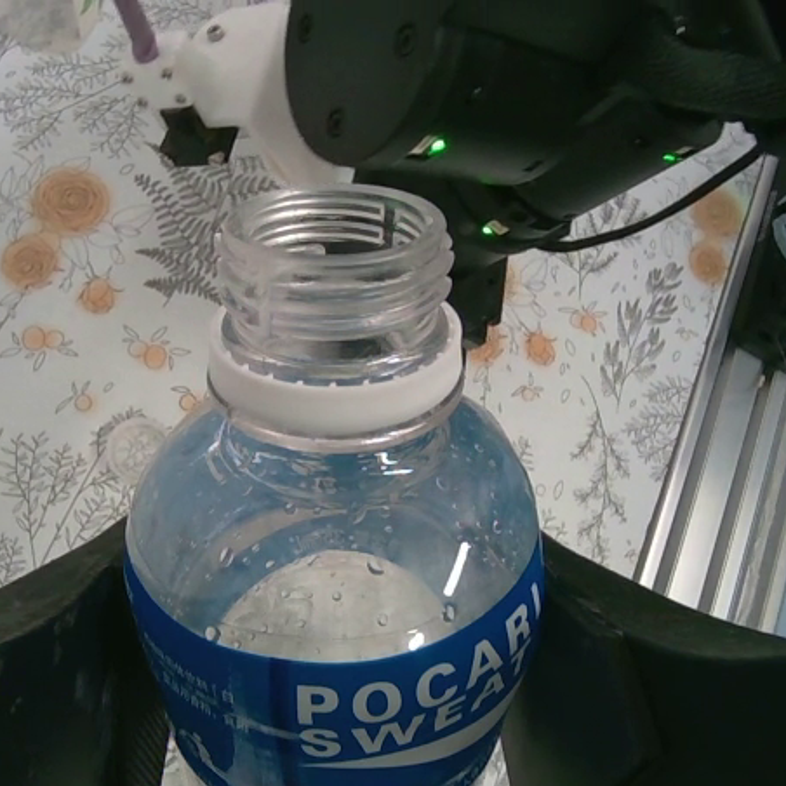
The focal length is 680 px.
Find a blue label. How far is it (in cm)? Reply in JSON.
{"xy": [364, 746], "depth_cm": 8.1}
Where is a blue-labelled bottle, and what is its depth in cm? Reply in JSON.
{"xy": [338, 586], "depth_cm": 8.0}
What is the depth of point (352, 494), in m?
0.08
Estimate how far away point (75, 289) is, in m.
0.36
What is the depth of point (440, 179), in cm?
22.0
